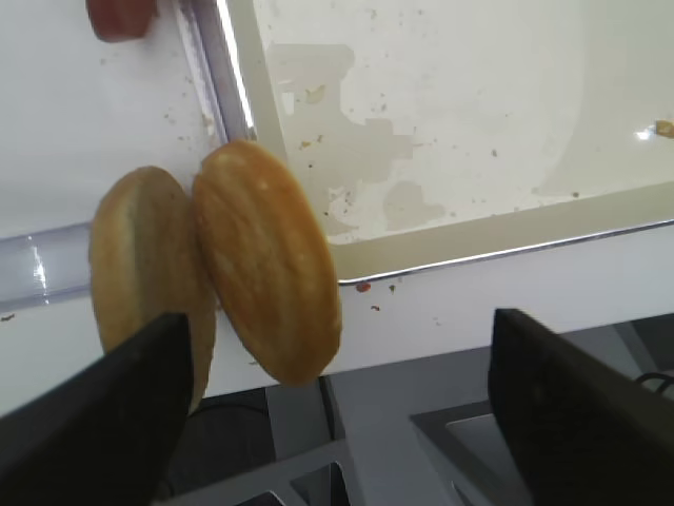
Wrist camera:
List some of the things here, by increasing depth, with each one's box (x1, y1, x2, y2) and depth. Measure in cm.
1. brown bread roll: [90, 167, 215, 411]; 16.1 cm
2. brown bread roll: [194, 141, 341, 385]; 16.5 cm

